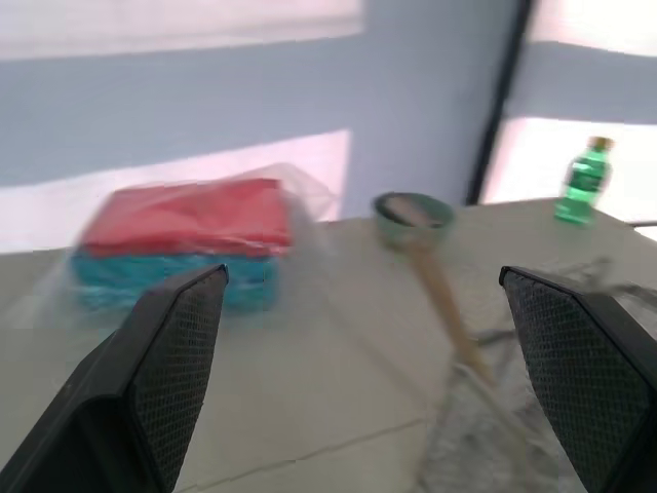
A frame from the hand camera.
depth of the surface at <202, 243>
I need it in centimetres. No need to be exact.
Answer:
about 43 centimetres
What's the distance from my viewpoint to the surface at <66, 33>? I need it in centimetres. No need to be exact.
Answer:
about 60 centimetres
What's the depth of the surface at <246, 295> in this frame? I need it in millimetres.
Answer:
about 467 millimetres
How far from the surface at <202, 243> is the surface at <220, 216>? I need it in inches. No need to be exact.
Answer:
about 2 inches
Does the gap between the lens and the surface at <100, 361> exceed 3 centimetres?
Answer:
yes
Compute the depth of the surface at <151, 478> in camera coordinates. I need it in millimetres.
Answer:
about 64 millimetres
